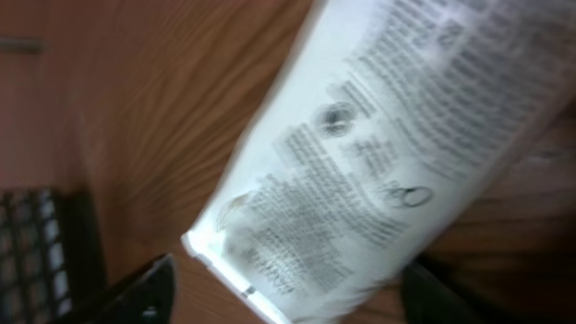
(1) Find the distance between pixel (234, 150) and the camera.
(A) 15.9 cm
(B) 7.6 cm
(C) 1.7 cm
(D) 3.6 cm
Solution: A
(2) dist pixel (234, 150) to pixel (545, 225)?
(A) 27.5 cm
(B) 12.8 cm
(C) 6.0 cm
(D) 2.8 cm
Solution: B
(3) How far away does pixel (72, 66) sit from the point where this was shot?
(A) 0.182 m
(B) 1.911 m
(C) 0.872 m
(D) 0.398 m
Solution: D
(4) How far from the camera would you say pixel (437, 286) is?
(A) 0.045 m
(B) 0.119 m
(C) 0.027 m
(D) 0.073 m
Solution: D
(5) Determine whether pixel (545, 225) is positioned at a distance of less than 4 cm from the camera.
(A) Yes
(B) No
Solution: B
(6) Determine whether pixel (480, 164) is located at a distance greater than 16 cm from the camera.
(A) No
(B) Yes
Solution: A
